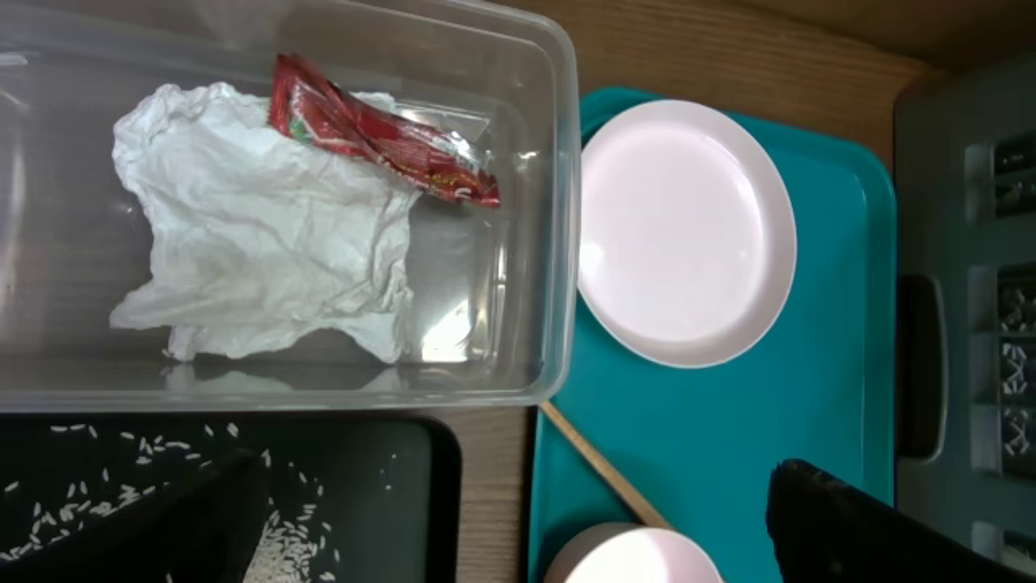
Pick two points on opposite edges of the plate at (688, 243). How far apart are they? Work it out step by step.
Physical span ≈ 18.5 cm
Opposite edges: (683, 367), (693, 104)
Span in the image = √((693 − 683)² + (367 − 104)²) = 263 px
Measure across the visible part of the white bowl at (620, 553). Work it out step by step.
Physical span ≈ 8.9 cm
Opposite edges: (559, 553), (704, 553)
Span in the image = 704 − 559 = 145 px
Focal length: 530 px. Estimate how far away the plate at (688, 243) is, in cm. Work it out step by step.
Distance from the camera = focal length × physical span / span in the image = 530 × 18.5 / 263 = 37.3 cm
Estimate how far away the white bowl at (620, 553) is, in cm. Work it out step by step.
Distance from the camera = focal length × physical span / span in the image = 530 × 8.9 / 145 = 32.5 cm
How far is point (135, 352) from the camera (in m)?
0.28
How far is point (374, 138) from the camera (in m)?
0.29
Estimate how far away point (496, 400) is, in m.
0.24
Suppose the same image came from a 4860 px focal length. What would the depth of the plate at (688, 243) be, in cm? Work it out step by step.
Distance from the camera = focal length × physical span / span in the image = 4860 × 18.5 / 263 = 341.9 cm
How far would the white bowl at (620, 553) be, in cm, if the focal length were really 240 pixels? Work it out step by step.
Distance from the camera = focal length × physical span / span in the image = 240 × 8.9 / 145 = 14.7 cm
